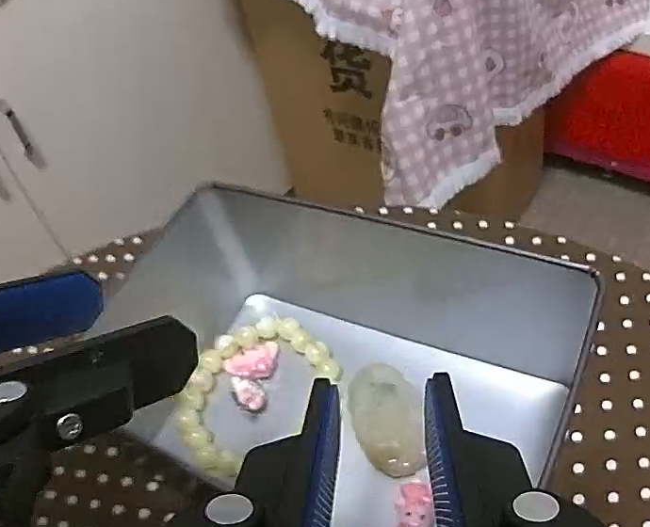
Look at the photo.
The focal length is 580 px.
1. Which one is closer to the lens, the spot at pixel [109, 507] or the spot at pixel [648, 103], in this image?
the spot at pixel [109, 507]
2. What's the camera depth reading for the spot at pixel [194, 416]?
21.9cm
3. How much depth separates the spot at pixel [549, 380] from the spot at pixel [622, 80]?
79.6cm
